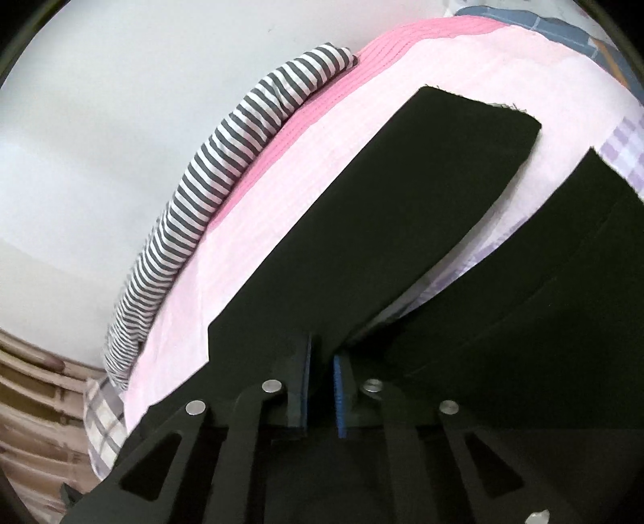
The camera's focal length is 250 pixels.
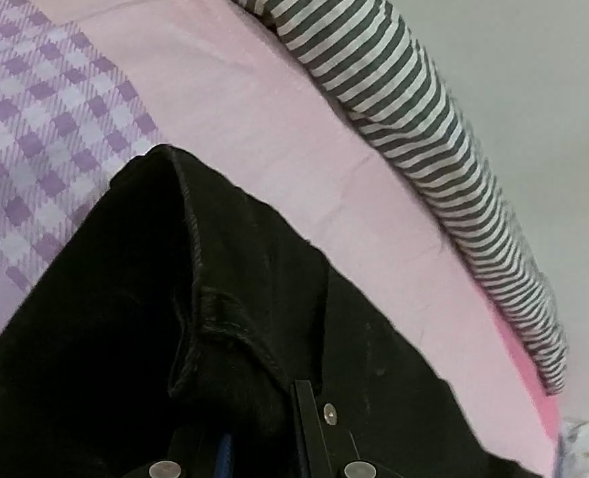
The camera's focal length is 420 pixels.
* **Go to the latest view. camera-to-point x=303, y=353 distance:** 8.7 in
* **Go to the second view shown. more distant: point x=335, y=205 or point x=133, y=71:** point x=335, y=205
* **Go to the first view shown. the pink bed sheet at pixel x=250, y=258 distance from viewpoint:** 9.8 in
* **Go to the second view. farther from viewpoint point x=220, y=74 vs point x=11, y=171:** point x=220, y=74
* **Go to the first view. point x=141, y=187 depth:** 15.6 in
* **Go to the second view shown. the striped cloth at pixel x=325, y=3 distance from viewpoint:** 13.1 in
